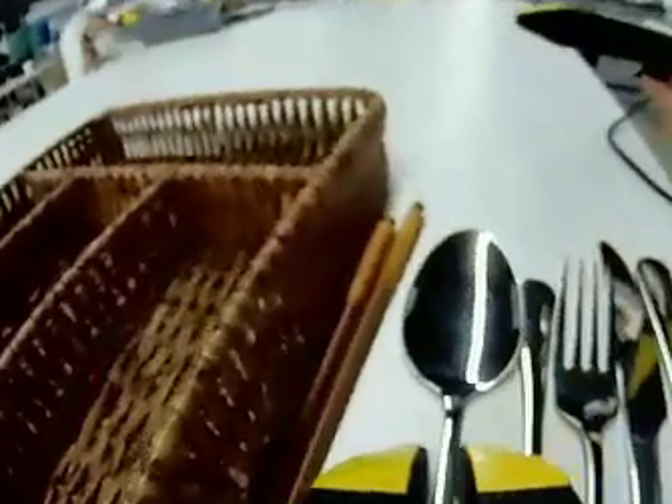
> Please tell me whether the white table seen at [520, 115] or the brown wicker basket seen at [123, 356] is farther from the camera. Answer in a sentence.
I'd go with the white table.
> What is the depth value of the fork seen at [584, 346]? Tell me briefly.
Roughly 137 mm.
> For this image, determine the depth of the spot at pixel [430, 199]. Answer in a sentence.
It's roughly 227 mm from the lens.
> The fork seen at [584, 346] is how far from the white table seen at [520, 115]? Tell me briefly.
Around 241 mm.
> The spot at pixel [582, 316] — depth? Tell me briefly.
Estimated at 148 mm.
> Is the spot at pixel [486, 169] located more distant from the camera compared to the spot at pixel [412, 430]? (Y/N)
Y
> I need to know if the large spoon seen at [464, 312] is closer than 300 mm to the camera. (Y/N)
Y
